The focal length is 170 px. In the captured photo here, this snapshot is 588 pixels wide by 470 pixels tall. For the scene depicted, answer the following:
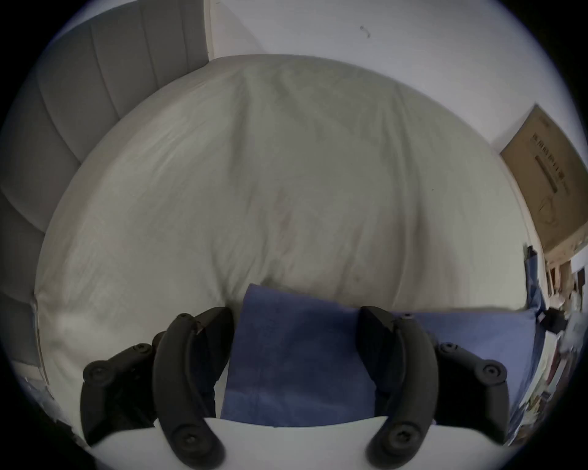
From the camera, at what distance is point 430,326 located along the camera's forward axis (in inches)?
3.47

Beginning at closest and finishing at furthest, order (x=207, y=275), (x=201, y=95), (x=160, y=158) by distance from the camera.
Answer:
1. (x=207, y=275)
2. (x=160, y=158)
3. (x=201, y=95)

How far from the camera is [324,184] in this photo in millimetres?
118

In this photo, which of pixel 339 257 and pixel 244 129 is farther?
pixel 244 129

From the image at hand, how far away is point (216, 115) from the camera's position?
0.484ft

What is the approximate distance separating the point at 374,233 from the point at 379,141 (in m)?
0.113

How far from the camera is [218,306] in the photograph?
0.083 m

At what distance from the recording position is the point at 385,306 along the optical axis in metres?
0.089

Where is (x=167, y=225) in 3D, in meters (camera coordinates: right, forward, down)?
(-0.084, 0.097, -0.007)

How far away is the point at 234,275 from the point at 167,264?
45mm

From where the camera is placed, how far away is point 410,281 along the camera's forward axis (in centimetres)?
9.6

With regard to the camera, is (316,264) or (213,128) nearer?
(316,264)

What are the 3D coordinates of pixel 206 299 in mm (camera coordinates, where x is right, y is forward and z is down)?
(-47, 83, 35)

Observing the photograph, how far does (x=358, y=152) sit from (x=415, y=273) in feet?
0.361

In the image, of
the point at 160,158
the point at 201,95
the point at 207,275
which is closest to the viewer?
the point at 207,275

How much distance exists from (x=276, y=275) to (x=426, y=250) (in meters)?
0.110

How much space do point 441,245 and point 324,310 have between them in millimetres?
109

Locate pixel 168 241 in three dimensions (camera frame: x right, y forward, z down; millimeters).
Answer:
(-81, 93, 4)

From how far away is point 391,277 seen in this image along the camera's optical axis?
96 mm

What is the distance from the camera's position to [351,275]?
3.72 inches

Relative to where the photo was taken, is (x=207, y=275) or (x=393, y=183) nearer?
(x=207, y=275)

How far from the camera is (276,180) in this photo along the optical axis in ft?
0.380

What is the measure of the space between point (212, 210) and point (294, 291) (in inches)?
2.81
